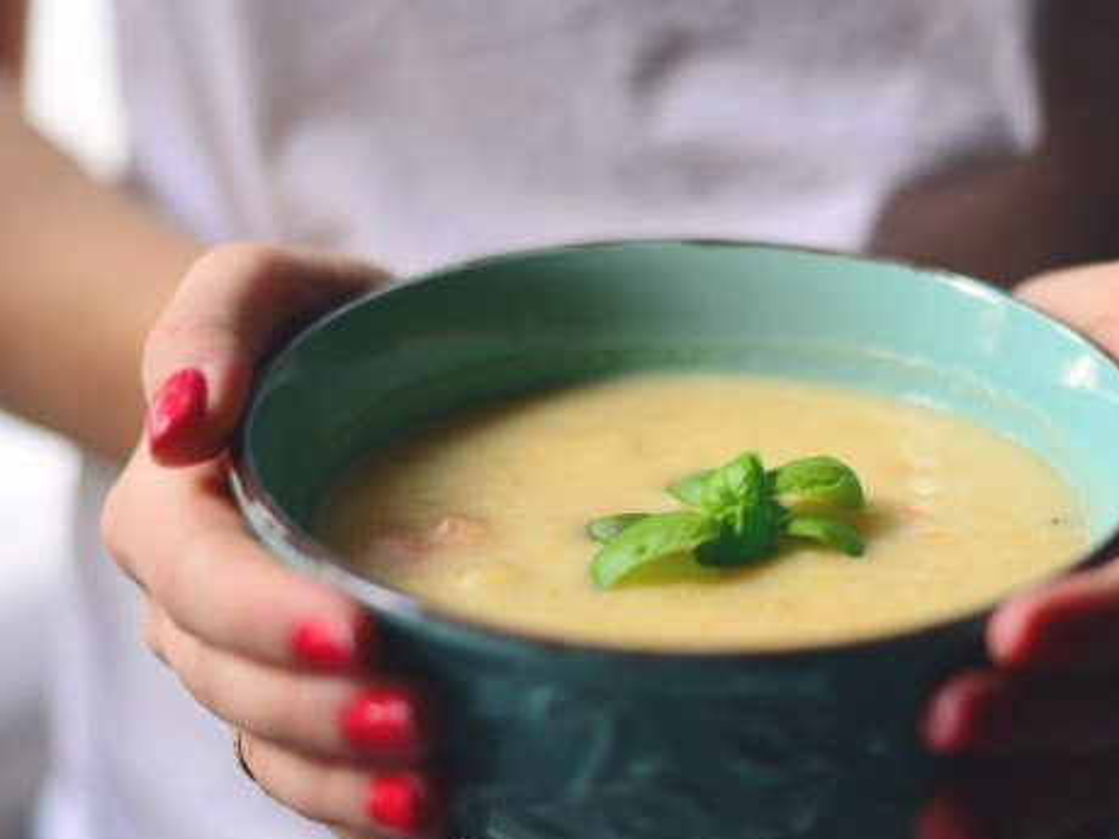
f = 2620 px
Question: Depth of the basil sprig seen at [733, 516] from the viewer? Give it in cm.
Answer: 43.8 centimeters.

